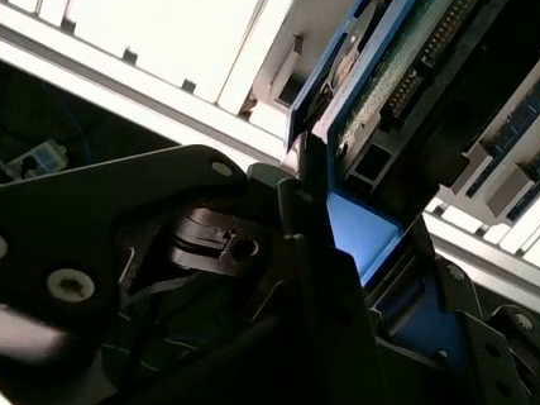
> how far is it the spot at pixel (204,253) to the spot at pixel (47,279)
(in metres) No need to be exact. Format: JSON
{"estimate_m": 0.04}
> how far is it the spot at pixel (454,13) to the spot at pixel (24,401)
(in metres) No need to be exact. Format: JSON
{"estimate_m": 0.11}
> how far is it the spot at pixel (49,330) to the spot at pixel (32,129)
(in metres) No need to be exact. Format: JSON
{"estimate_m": 1.34}
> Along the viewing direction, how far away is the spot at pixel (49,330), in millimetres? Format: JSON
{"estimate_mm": 64}
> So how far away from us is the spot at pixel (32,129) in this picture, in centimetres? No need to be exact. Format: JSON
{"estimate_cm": 127}
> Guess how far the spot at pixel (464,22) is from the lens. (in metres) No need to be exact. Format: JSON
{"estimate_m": 0.11}
